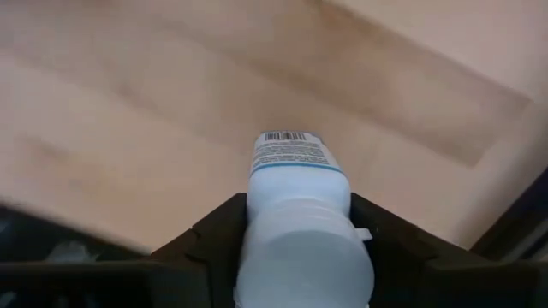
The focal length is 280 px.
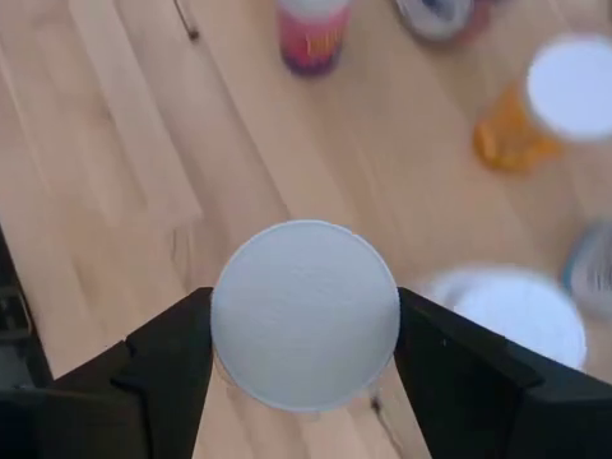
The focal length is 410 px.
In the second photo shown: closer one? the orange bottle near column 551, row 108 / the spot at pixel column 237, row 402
The orange bottle near column 551, row 108.
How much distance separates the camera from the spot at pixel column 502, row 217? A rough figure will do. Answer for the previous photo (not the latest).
17 cm.
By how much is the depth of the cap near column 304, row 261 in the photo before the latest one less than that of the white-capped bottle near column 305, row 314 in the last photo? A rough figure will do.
3 cm.
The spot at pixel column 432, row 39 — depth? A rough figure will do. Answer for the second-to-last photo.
14 cm.
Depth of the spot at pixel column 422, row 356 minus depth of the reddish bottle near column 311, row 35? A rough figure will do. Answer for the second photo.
-12 cm.
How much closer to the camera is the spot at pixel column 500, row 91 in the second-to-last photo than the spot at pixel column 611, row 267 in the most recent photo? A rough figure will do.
6 cm.
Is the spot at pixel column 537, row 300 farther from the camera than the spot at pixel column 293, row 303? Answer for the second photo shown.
Yes.
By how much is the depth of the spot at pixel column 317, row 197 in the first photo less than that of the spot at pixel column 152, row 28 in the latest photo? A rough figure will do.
33 cm.
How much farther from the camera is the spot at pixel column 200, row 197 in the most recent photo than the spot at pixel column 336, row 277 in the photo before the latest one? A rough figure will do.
32 cm.
